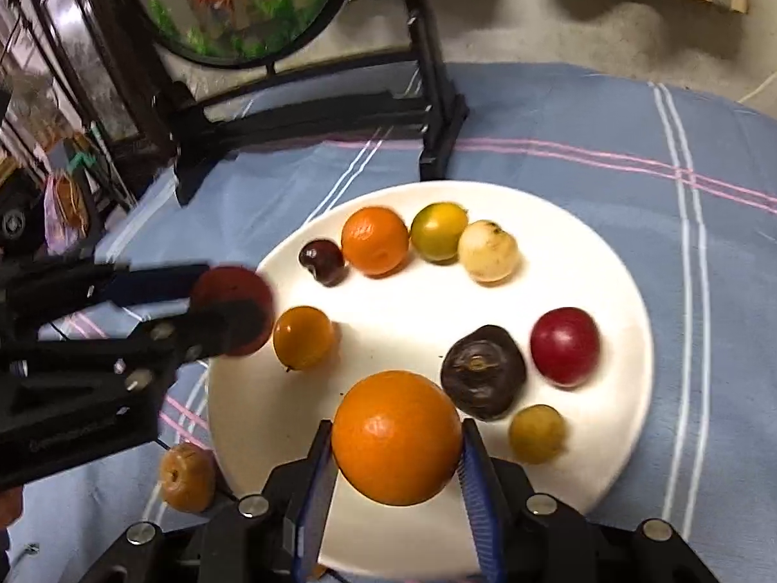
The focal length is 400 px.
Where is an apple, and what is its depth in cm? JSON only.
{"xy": [235, 282], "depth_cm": 15.7}
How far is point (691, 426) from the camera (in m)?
0.162
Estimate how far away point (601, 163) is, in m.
0.274
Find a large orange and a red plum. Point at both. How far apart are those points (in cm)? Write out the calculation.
Large orange: pixel (397, 435), depth ≈ 9.5 cm
Red plum: pixel (564, 345), depth ≈ 17.7 cm
Difference in the image plane ≈ 8.1 cm
Depth difference = 17.7 − 9.5 = 8.2 cm
Total distance = √(difference in the image plane² + depth difference²) = √(8.1² + 8.2²) = 11.5 cm
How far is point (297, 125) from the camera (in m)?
0.394
